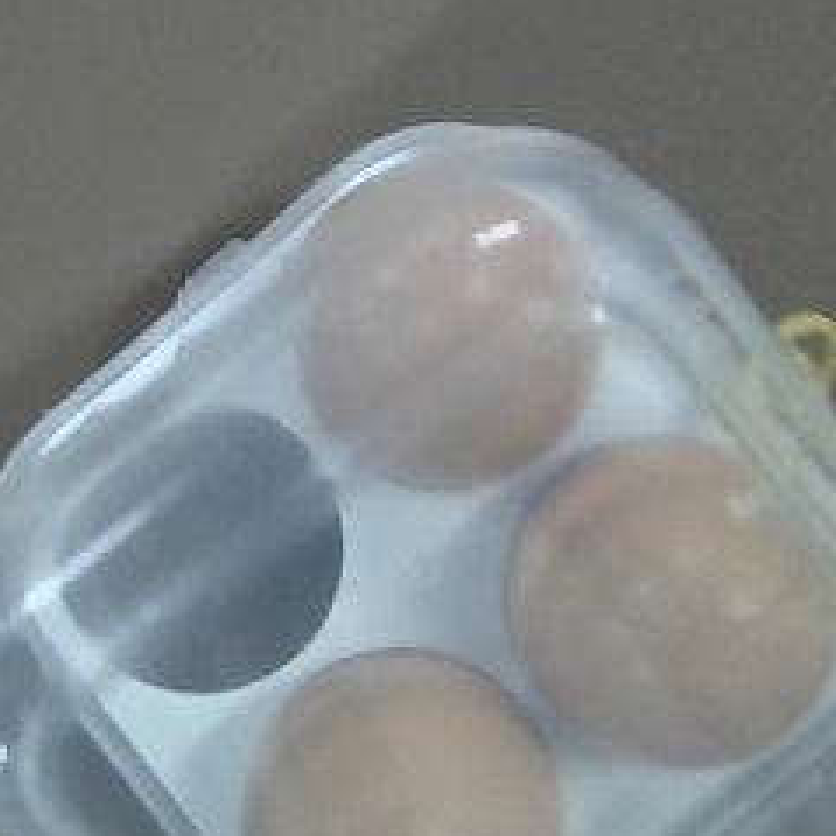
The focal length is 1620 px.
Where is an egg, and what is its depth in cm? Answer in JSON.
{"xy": [404, 806], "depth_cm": 20.5}
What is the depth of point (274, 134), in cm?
26.4
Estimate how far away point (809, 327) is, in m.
0.249
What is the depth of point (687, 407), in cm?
22.1
